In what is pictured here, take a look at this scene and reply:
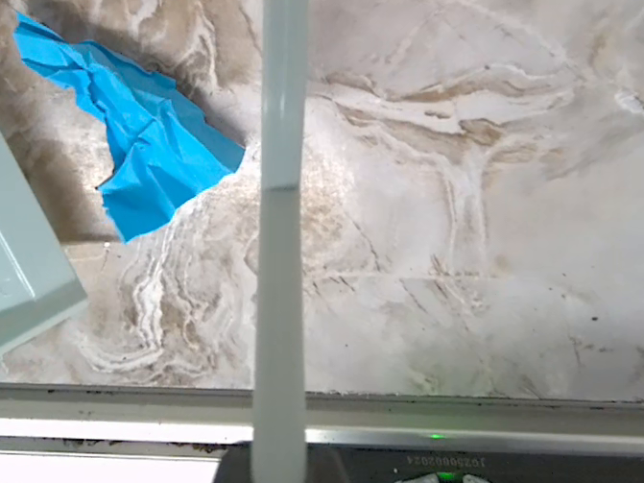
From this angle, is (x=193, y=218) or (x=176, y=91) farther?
(x=193, y=218)

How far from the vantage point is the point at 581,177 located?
0.251m

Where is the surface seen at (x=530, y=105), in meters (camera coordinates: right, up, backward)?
(0.075, 0.048, -0.237)

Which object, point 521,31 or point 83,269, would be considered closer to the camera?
point 521,31

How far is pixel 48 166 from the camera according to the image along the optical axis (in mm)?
245

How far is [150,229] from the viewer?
0.794 feet

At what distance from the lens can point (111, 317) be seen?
276 mm

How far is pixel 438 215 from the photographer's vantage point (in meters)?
0.257

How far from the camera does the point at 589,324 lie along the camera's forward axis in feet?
0.918

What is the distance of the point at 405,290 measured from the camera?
0.272 metres

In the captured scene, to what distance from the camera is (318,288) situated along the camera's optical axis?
0.271m

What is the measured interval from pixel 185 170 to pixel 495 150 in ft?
0.379

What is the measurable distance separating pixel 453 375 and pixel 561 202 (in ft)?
0.273

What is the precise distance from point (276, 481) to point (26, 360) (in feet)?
0.765

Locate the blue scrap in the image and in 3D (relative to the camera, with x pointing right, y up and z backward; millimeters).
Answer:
(139, 125), at (-66, 40, -226)

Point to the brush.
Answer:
[283,24]

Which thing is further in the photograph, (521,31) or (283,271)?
(521,31)

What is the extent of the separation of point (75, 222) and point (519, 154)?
0.573ft

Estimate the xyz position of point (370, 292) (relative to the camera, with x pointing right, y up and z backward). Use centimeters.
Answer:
(1.9, -1.7, -27.2)
